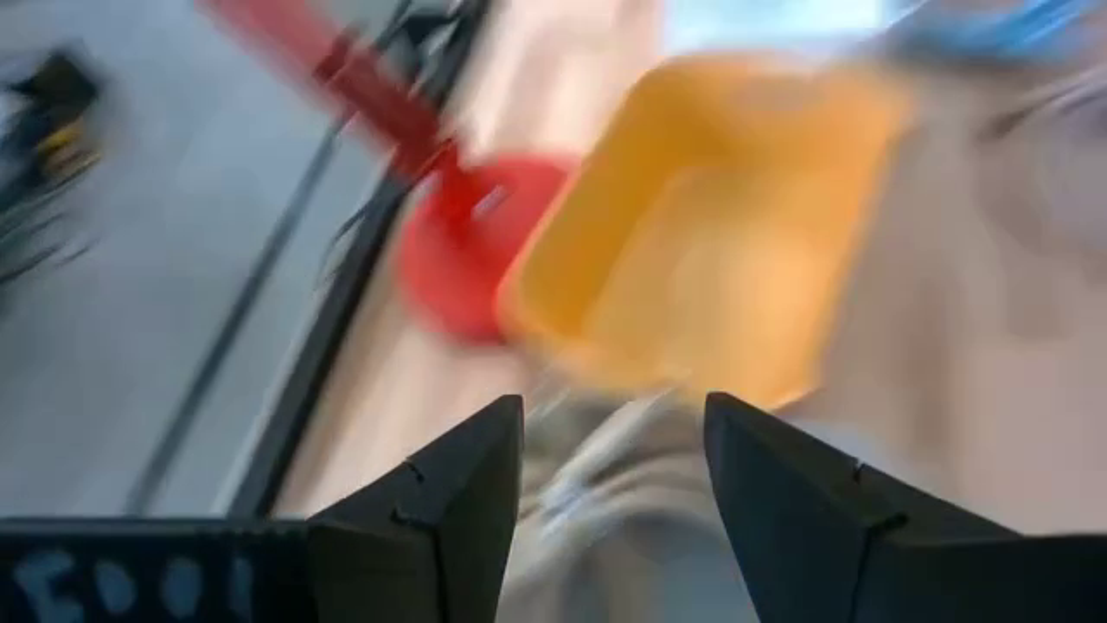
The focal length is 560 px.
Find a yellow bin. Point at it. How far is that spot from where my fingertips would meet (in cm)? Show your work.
Where the fingertips would meet: pixel (610, 414), depth ~ 11.0 cm
Yellow bin: pixel (670, 288), depth ~ 33.8 cm
Forward = object depth - fingertip depth = 33.8 - 11.0 = 22.8 cm
Right of the fingertips ~ 5.7 cm
Down from the fingertips ~ -3.6 cm
Total distance = sqrt(forward**2 + right**2 + down**2) = sqrt(22.8**2 + 5.7**2 + (-3.6)**2) = 23.8 cm
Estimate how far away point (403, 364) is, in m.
0.362
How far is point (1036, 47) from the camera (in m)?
0.364
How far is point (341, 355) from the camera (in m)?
0.378
